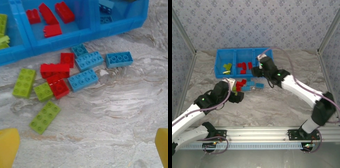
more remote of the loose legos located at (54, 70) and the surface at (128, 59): the surface at (128, 59)
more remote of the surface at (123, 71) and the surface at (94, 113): the surface at (123, 71)
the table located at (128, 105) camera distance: 317 millimetres
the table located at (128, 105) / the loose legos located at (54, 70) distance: 187 millimetres
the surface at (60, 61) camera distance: 319 millimetres
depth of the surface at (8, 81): 313 millimetres
